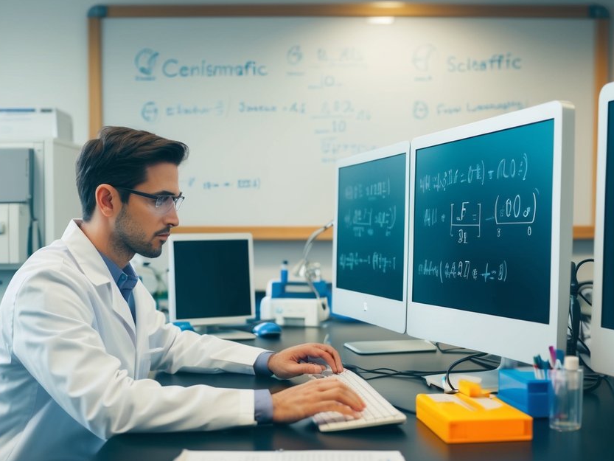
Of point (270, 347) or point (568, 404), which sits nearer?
point (568, 404)

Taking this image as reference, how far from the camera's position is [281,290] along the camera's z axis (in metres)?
2.32

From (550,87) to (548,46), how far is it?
0.21m

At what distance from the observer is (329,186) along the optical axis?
10.5ft

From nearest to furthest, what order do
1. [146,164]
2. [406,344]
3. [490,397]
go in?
[490,397] < [146,164] < [406,344]

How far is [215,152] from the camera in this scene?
126 inches

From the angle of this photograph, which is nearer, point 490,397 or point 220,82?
point 490,397

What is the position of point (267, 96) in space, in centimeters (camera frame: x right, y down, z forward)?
(-20, -69, 318)

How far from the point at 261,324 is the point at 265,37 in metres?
1.72

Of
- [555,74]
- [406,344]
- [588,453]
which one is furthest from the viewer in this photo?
[555,74]

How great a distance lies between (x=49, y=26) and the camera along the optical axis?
127 inches

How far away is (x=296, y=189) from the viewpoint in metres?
3.19

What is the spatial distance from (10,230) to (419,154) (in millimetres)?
1485

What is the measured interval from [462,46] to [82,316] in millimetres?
2598

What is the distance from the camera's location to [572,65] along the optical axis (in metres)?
3.13

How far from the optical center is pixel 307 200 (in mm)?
3188

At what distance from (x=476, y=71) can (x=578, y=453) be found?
2.62 m

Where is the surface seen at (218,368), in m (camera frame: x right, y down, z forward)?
(-0.20, 0.32, 1.41)

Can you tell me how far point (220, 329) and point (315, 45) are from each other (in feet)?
5.48

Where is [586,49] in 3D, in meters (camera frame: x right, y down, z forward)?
(1.45, -0.94, 3.12)

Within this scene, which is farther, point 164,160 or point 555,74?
point 555,74

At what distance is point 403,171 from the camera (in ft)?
4.84

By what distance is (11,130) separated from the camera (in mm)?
2495
